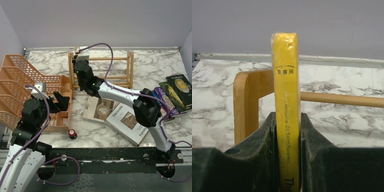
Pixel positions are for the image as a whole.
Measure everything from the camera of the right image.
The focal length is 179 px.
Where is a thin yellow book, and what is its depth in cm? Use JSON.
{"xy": [286, 76], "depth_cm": 9.0}
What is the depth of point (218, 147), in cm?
38.1
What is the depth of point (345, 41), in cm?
46.3
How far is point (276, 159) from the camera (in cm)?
9.8
